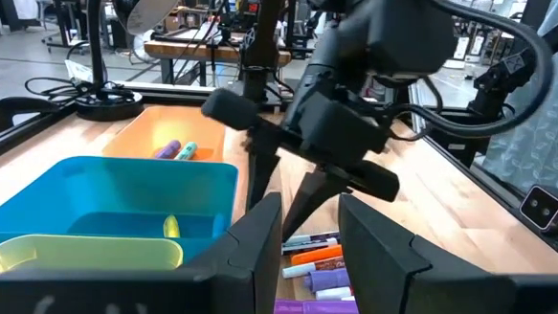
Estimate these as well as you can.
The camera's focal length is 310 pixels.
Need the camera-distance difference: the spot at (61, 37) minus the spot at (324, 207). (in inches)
175.4 in
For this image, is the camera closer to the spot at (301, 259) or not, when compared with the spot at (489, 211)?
yes
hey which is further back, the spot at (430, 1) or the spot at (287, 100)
the spot at (287, 100)
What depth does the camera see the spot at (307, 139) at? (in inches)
8.6 in
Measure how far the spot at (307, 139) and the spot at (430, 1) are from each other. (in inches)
4.6 in
